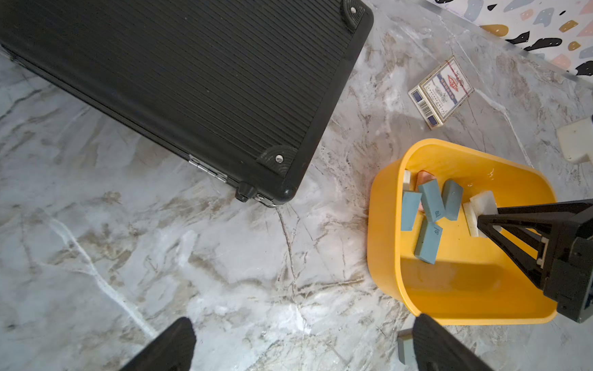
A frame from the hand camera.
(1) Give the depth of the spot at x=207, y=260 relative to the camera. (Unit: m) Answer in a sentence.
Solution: The estimated depth of the spot at x=207, y=260 from the camera is 0.211 m.
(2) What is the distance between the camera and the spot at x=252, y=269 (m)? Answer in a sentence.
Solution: Along the camera's viewing axis, the spot at x=252, y=269 is 0.220 m out.
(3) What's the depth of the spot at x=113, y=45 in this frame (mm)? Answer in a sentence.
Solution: The estimated depth of the spot at x=113, y=45 from the camera is 164 mm.
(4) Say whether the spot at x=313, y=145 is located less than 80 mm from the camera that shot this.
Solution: no
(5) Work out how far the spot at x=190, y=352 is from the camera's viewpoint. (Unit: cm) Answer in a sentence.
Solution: The z-distance from the camera to the spot at x=190, y=352 is 9.1 cm.
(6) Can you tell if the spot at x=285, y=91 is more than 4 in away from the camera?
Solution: yes
